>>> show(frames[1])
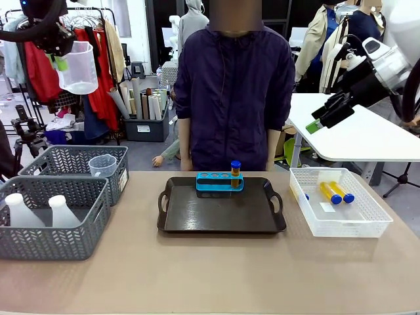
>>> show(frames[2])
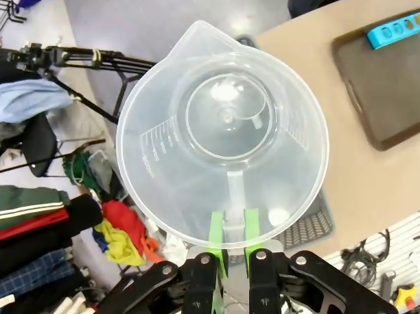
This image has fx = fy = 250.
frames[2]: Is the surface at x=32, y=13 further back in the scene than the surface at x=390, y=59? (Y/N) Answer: Y
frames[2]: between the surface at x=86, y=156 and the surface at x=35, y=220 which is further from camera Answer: the surface at x=86, y=156
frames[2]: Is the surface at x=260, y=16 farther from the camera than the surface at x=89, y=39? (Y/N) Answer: N
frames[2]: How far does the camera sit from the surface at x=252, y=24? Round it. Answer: approximately 1.4 m
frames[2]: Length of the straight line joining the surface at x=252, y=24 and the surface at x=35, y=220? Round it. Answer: approximately 1.6 m
